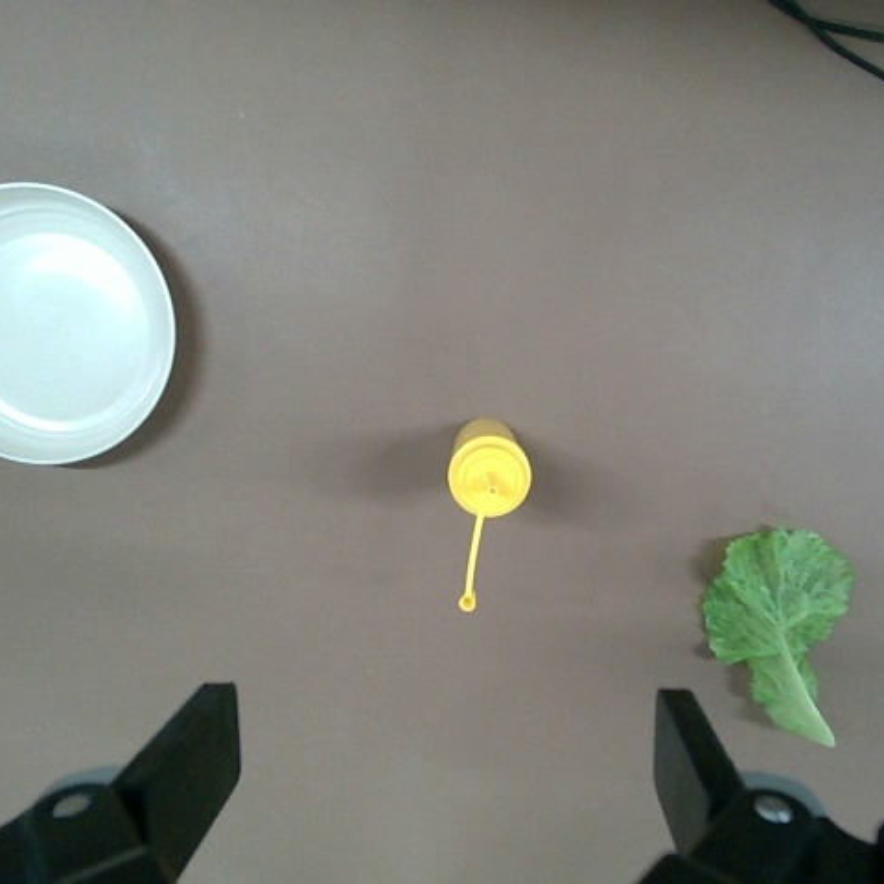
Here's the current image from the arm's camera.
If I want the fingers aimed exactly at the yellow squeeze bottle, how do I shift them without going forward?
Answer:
right: 0.006 meters, up: 0.020 meters
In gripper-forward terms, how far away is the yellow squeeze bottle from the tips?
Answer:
0.239 meters
